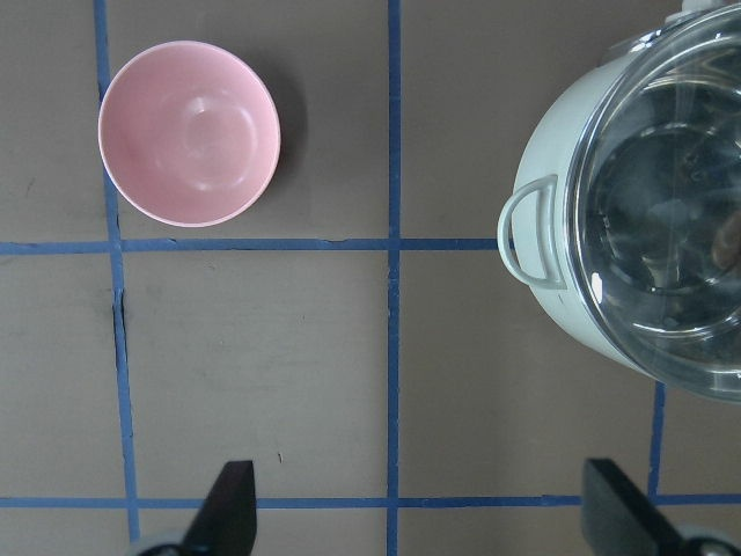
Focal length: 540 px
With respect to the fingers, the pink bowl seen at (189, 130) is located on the left.
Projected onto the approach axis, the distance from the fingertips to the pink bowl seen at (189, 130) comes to 30cm.
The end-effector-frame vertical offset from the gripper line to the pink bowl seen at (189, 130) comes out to 15cm up.
